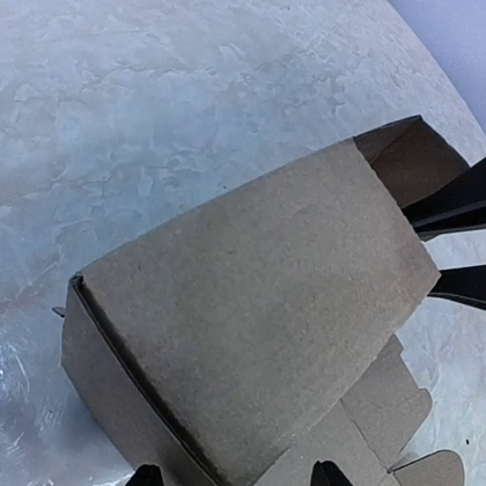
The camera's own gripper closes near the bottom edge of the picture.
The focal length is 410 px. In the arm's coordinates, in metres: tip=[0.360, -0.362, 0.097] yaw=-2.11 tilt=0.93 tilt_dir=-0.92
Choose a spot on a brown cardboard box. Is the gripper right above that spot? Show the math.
Brown cardboard box: pixel (221, 332)
Spot straight below the gripper: (236, 480)
Error right in the image ≈ -0.009 m
Error up in the image ≈ 0.035 m
Image right, in the arm's axes = (cos(yaw), sin(yaw)) = (cos(-2.11), sin(-2.11)) = (-0.513, -0.858)
Image up, in the arm's axes = (-sin(yaw), cos(yaw)) = (0.858, -0.513)
Move = error right · image right + error up · image up = -0.009 · (-0.513, -0.858) + 0.035 · (0.858, -0.513) = (0.035, -0.010) m
New position = tip + move = (0.360, -0.362) + (0.035, -0.010) = (0.395, -0.372) m
Distance to move = √(0.035² + (-0.010)²) = 0.036 m
Lined up (within 0.02 m)? 0.036 ≥ 0.02, so no
